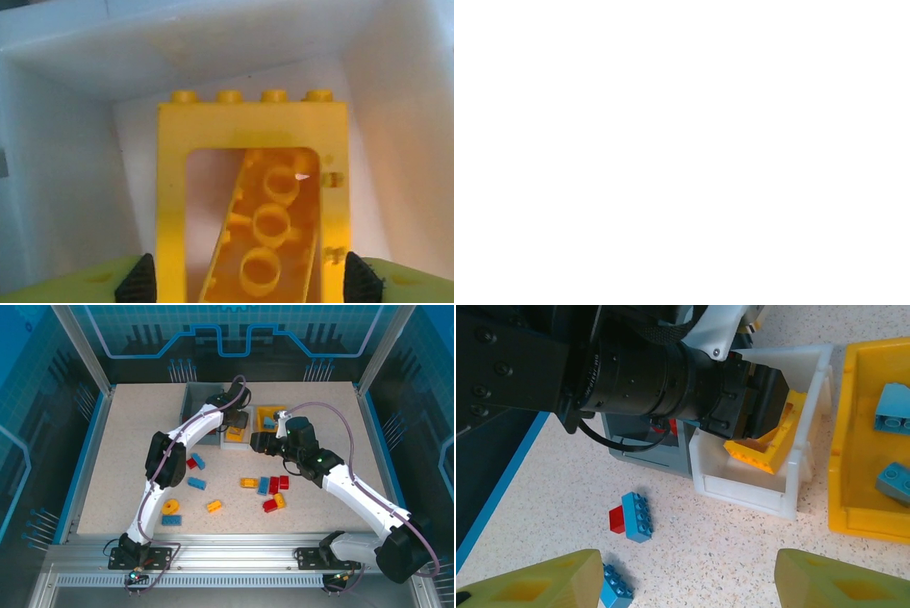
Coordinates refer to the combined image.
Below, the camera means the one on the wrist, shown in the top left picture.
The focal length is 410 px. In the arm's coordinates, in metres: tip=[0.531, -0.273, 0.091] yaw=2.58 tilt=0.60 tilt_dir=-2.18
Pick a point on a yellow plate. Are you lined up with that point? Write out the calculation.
Yellow plate: pixel (261, 259)
Going straight down, the gripper lands at: (246, 248)
Error right in the image: about 0.004 m
Error up in the image: about -0.003 m
Image right, in the arm's axes = (cos(yaw), sin(yaw)) = (cos(2.58), sin(2.58)) = (-0.846, 0.533)
Image up, in the arm's axes = (-sin(yaw), cos(yaw)) = (-0.533, -0.846)
Move = error right * image right + error up * image up = 0.004 * (-0.846, 0.533) + (-0.003) * (-0.533, -0.846) = (-0.002, 0.005) m
Target = tip + move = (0.531, -0.273) + (-0.002, 0.005) = (0.529, -0.268) m
Length of the move = sqrt((-0.002)^2 + 0.005^2) = 0.005 m
Lined up (within 0.02 m)? 0.005 < 0.02, so yes
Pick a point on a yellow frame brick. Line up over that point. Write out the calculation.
Yellow frame brick: pixel (172, 223)
Going straight down, the gripper lands at: (246, 248)
Error right in the image: about -0.024 m
Error up in the image: about 0.008 m
Image right, in the arm's axes = (cos(yaw), sin(yaw)) = (cos(2.58), sin(2.58)) = (-0.846, 0.533)
Image up, in the arm's axes = (-sin(yaw), cos(yaw)) = (-0.533, -0.846)
Move = error right * image right + error up * image up = -0.024 * (-0.846, 0.533) + 0.008 * (-0.533, -0.846) = (0.016, -0.020) m
Target = tip + move = (0.531, -0.273) + (0.016, -0.020) = (0.547, -0.293) m
Length of the move = sqrt(0.016^2 + (-0.020)^2) = 0.026 m
Lined up before the move (within 0.02 m)? 0.026 >= 0.02, so no
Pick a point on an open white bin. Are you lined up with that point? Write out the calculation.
Open white bin: pixel (192, 14)
Going straight down, the gripper lands at: (246, 248)
Error right in the image: about -0.014 m
Error up in the image: about 0.062 m
Image right, in the arm's axes = (cos(yaw), sin(yaw)) = (cos(2.58), sin(2.58)) = (-0.846, 0.533)
Image up, in the arm's axes = (-sin(yaw), cos(yaw)) = (-0.533, -0.846)
Move = error right * image right + error up * image up = -0.014 * (-0.846, 0.533) + 0.062 * (-0.533, -0.846) = (-0.021, -0.060) m
Target = tip + move = (0.531, -0.273) + (-0.021, -0.060) = (0.510, -0.333) m
Length of the move = sqrt((-0.021)^2 + (-0.060)^2) = 0.064 m
Lined up (within 0.02 m)? 0.064 >= 0.02, so no
